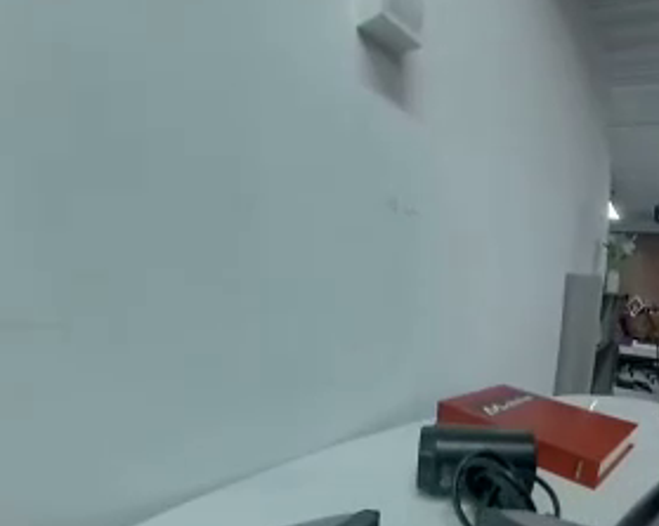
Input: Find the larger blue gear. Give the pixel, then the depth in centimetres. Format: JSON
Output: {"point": null, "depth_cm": null}
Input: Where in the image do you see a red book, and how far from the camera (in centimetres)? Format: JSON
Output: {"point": [572, 435], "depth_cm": 33}
